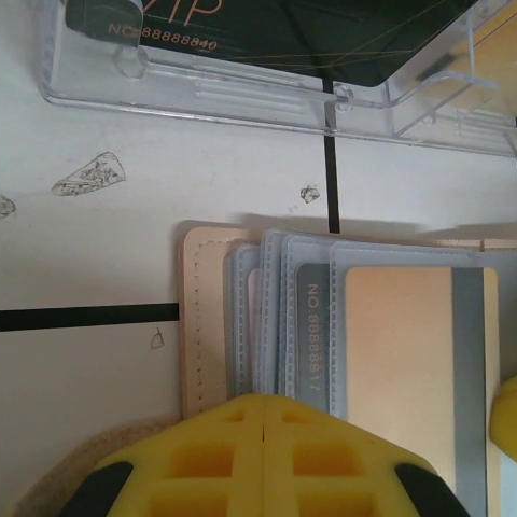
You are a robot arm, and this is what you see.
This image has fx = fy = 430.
the move, not forward, that aims the claw at the black VIP card seen at <357, 42>, in centimeters? Use a full sentence.
Answer: Centering the claw on the black VIP card seen at <357, 42> means moving it 2.4 centimetres right and 7.4 centimetres up.
The gripper tips — how far from the grey VIP credit card seen at <310, 275>, in centimeters? Use a full sentence.
Answer: From the end effector fingertips to the grey VIP credit card seen at <310, 275> it is 3.3 centimetres.
How far in front of the tool tip does the black VIP card seen at <357, 42> sit along the approach axis, ignoring sideways offset, in centimeters? Use a full sentence.
Answer: The gripper's remaining advance to be level with the black VIP card seen at <357, 42> is 5.3 centimetres.
